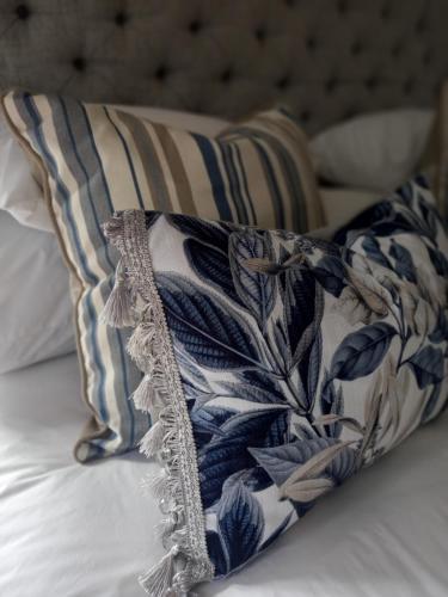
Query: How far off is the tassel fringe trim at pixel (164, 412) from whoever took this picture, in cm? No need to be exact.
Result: about 74 centimetres
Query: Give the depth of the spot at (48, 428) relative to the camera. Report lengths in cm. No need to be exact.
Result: about 91 centimetres
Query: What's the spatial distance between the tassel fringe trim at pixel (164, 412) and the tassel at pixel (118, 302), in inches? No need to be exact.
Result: about 4 inches
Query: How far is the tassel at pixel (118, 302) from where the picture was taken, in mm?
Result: about 753 millimetres
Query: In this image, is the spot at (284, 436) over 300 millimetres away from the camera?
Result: yes
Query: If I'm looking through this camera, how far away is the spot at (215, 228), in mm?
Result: about 774 millimetres
